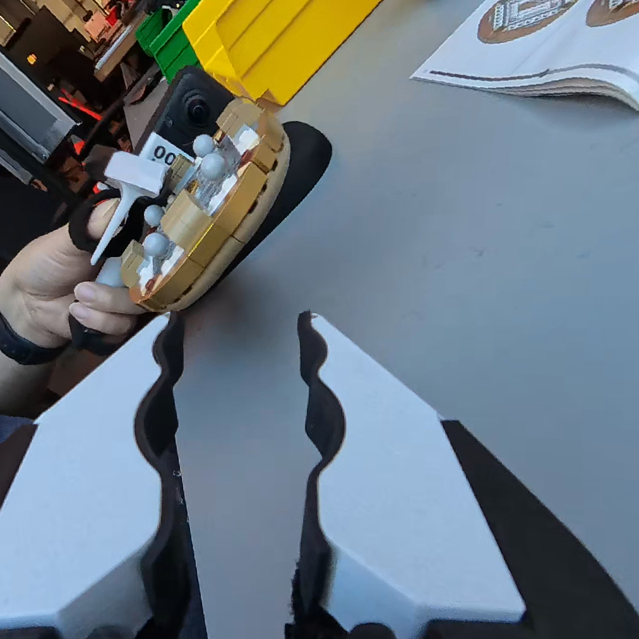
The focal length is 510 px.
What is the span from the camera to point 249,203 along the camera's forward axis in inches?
7.43

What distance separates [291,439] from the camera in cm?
24.2

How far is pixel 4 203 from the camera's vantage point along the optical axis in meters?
1.455

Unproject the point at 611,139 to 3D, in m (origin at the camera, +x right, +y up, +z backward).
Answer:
(0.116, 0.072, -0.237)

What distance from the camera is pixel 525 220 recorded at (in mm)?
239

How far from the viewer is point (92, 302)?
0.975 ft

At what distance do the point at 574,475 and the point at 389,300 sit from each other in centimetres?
12.0

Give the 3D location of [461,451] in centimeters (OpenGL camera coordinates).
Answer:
(2.3, -2.3, -9.0)

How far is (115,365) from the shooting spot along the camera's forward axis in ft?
0.342

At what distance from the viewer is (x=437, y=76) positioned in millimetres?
363

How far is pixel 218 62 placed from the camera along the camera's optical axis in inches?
24.62

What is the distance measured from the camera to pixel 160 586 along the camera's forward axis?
0.068m

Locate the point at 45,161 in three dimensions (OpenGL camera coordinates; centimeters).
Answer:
(-43.3, 24.5, -76.0)
